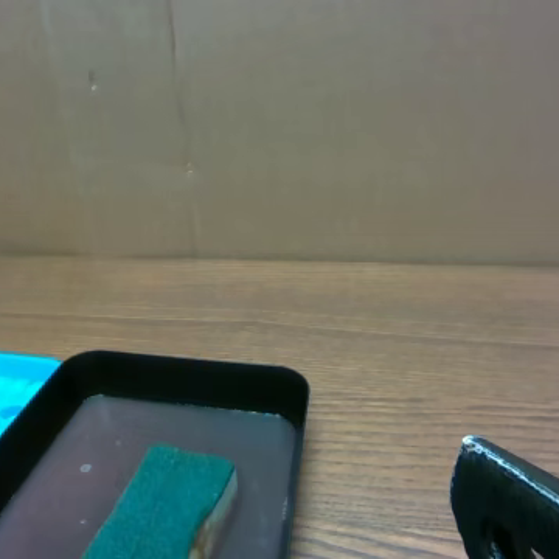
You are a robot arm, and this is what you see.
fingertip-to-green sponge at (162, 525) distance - 19 centimeters
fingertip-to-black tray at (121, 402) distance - 31 centimeters
